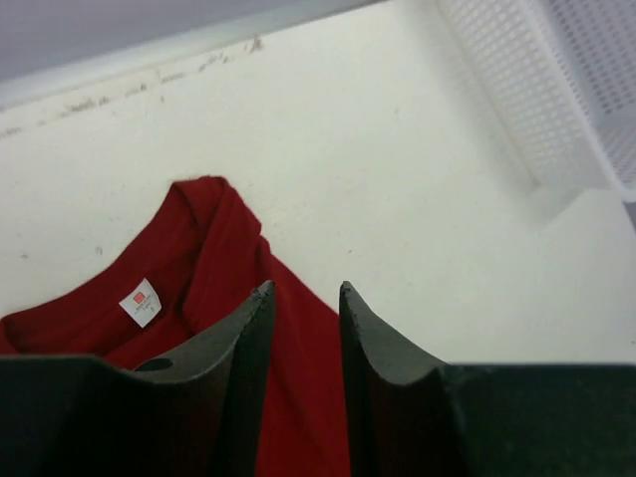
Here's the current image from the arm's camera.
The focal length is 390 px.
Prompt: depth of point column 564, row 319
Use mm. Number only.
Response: 480

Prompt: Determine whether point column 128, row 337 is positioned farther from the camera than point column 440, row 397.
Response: Yes.

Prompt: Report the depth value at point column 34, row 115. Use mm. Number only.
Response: 262

